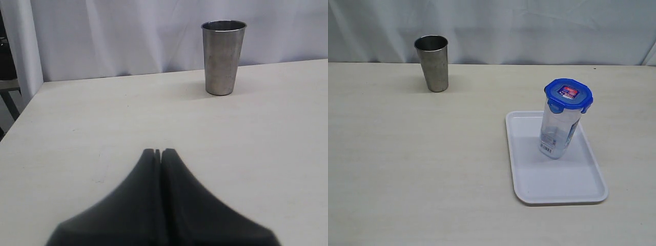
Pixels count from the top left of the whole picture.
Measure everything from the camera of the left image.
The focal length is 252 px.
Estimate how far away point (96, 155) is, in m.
0.408
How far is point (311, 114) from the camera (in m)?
0.467
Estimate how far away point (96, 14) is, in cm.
58.3
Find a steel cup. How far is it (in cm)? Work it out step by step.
Location: (222, 57)
Edges: (224, 20), (224, 95)
Span in pixels = 95 - 20 = 75 px
Actual span ≈ 16.2 cm
Depth = focal length × actual span / span in pixels = 252 × 16.2 / 75 = 54.4 cm
